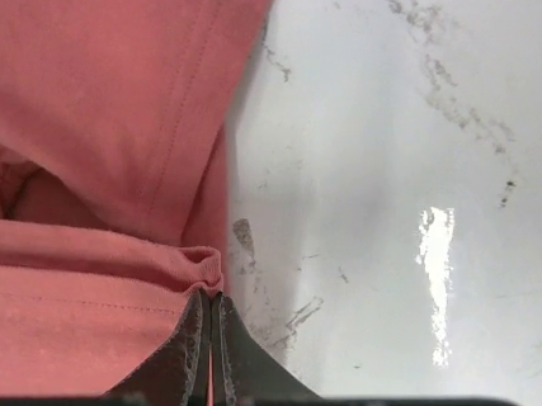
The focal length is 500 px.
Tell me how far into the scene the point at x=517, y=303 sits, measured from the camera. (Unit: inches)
7.1in
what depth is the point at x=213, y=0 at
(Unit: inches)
6.9in
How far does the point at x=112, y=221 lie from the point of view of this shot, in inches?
7.5in
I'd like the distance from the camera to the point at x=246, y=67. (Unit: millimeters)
185mm
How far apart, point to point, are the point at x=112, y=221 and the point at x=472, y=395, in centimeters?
15.2cm
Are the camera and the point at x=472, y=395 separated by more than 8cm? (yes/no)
yes
